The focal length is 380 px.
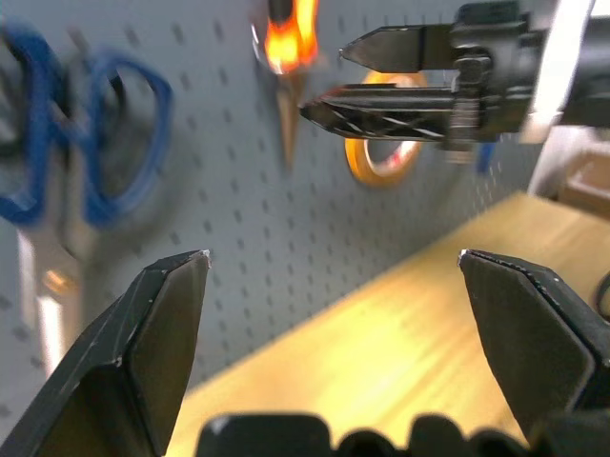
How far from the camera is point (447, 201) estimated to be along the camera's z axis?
1.579 ft

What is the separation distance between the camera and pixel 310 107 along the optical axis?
8.48 inches

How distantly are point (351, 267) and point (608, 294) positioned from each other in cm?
30.2

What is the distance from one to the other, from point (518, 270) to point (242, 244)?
8.98 inches

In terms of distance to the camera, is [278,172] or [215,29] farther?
[278,172]

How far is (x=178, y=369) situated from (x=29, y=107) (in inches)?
5.51

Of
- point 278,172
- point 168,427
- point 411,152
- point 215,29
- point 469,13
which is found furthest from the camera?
point 411,152

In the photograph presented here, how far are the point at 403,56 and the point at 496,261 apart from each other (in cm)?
17.7

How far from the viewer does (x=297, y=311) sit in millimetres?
377

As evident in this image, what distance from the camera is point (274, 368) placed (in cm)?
33.4

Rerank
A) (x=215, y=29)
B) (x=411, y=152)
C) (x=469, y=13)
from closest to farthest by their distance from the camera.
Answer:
1. (x=469, y=13)
2. (x=215, y=29)
3. (x=411, y=152)

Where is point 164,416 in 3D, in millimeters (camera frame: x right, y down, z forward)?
(-27, 36, 73)

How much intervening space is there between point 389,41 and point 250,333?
0.853ft

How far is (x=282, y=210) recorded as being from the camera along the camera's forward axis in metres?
0.302

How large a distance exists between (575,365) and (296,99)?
0.234 metres

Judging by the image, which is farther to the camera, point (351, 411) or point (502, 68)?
point (351, 411)

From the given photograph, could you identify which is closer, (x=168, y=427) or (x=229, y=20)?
(x=168, y=427)

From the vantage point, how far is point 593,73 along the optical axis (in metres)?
0.155

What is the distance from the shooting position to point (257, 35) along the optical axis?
0.224 meters

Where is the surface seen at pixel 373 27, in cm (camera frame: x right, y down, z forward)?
(5.2, -15.4, 28.0)

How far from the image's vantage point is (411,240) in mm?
463

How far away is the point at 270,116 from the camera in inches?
10.05

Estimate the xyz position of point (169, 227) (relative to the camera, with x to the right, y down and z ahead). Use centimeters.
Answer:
(-8.7, -0.3, 24.2)
